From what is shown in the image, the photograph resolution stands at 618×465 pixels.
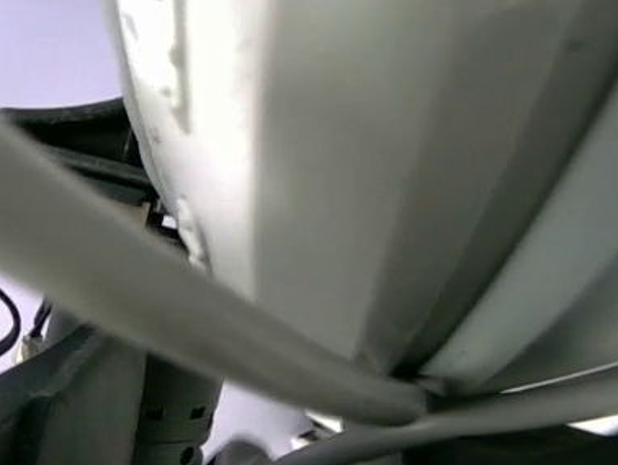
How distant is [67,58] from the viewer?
0.662 meters

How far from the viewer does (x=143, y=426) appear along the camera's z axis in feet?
0.579

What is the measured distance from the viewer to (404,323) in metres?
0.073

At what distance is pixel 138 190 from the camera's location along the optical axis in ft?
0.575

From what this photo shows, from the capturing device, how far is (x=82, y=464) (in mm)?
93

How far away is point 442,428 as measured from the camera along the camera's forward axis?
74 millimetres

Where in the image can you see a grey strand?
(64, 270)

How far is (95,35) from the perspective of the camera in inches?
26.55

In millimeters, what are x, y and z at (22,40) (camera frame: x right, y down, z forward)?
(-299, -201, 648)

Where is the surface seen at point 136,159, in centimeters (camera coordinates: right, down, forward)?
(-4.9, -2.1, 18.0)

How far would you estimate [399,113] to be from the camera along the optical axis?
60mm
